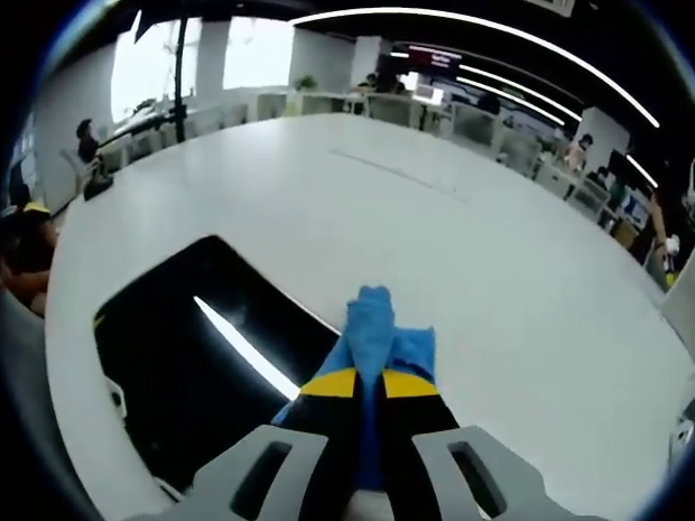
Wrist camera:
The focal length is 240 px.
greater camera distance (the cleaning cloth near <374, 332>, point <353, 231>) ... point <353, 231>
range the cleaning cloth near <374, 332> to point <341, 73> (cm) ... 717.0
Distance (point <521, 202>, point <485, 420>) (cm) ... 51.9
point <371, 108> z distance from camera (cm) ... 175.6
closer to viewer point <521, 202> vs point <485, 420> ... point <485, 420>
distance camera to point <296, 108> (cm) ... 321.7
spatial distance point <292, 128> to point <353, 231> (cm) ... 56.8
point <292, 128> range from camera (cm) ... 63.4
